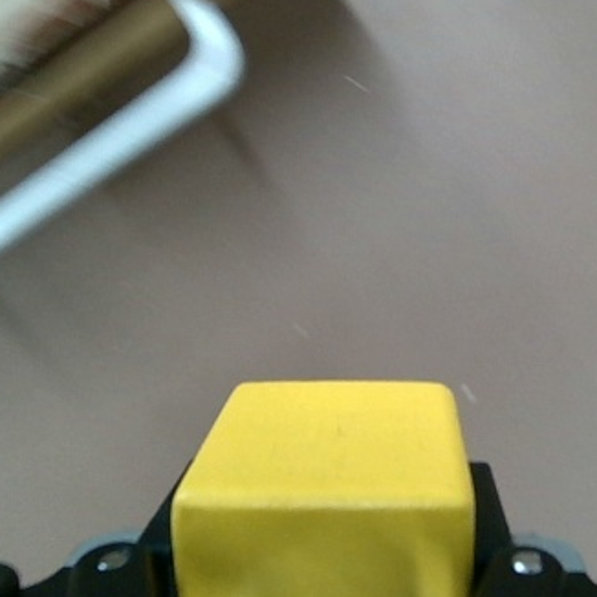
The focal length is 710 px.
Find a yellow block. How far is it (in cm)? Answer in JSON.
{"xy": [323, 515], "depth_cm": 10.6}
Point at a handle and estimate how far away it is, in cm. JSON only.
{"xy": [209, 74], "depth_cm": 24.5}
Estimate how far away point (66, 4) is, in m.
0.265
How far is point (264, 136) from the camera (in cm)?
40.1
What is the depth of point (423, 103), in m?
0.400
